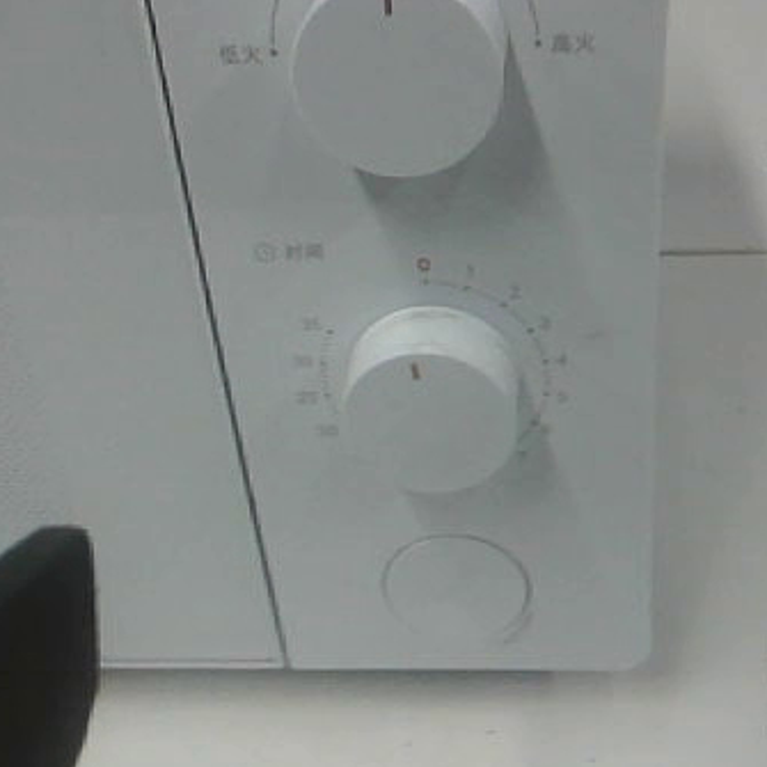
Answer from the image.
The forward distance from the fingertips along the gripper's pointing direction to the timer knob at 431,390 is 10.5 centimetres.
